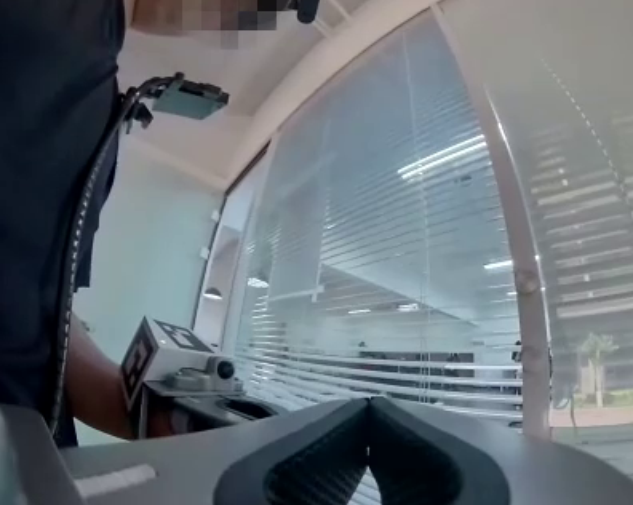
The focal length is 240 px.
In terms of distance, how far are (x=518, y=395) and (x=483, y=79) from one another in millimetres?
587

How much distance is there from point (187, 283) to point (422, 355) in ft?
5.739

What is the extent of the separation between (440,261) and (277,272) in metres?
0.560

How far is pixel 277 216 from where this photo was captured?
944 mm

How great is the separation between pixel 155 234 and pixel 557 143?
206.4 centimetres

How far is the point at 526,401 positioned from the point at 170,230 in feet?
6.721

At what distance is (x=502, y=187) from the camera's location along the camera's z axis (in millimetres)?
287

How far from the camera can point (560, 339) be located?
0.546ft

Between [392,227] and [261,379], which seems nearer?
[392,227]

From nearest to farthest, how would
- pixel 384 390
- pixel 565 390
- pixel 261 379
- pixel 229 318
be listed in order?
pixel 565 390 < pixel 384 390 < pixel 261 379 < pixel 229 318

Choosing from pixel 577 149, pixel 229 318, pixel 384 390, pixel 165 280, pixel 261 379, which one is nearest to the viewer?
pixel 577 149

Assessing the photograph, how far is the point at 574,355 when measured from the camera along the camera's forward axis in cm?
14.8

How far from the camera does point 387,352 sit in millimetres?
388

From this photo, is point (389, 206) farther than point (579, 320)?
Yes

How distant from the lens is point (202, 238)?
1837 mm

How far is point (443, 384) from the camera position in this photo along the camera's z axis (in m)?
0.282

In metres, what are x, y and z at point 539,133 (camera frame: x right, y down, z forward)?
(0.331, -0.202, 0.261)

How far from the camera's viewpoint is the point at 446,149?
1.379 ft

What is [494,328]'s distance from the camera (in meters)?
0.245

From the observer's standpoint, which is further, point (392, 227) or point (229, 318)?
point (229, 318)

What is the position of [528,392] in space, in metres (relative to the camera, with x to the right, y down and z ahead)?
(0.230, 0.155, 0.175)

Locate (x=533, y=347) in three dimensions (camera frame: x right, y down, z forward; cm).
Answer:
(23.8, 10.4, 18.7)

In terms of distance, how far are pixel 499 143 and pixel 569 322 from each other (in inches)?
11.93
